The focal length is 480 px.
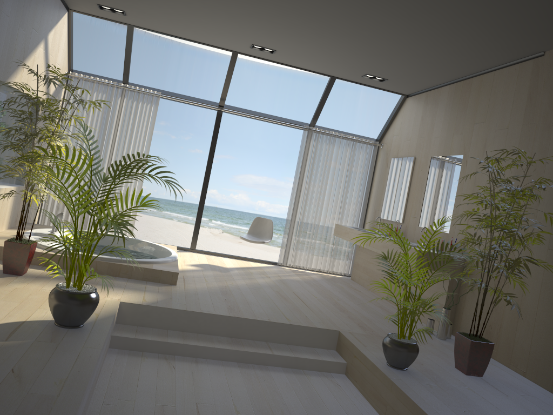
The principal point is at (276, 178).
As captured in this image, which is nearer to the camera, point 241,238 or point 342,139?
point 241,238

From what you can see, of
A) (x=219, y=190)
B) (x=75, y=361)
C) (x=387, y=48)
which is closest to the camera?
(x=75, y=361)

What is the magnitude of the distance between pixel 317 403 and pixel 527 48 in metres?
3.49

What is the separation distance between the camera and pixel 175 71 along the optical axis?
1663 cm

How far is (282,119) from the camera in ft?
23.1

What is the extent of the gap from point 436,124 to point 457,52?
4.23ft

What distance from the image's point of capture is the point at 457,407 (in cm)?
289

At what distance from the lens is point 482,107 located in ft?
16.5

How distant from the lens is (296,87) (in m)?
17.4

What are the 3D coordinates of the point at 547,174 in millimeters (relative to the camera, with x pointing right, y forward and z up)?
(2251, 3973, 33)

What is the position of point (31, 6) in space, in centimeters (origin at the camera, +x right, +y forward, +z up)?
(-231, 450, 162)

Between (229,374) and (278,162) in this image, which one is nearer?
(229,374)

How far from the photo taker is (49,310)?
3.19 m

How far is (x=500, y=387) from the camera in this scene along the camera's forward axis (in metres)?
3.42

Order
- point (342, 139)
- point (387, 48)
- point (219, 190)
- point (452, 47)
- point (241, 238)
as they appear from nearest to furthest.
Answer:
1. point (452, 47)
2. point (387, 48)
3. point (241, 238)
4. point (342, 139)
5. point (219, 190)

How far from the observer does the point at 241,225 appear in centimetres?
1717

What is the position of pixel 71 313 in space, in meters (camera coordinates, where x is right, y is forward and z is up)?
(-1.24, 2.89, -0.81)

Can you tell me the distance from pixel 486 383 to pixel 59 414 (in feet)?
9.39

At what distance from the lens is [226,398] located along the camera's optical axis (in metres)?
3.00

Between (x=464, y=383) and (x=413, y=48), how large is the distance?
3131mm

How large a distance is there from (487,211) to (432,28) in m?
1.81

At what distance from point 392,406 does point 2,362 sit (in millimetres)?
2272
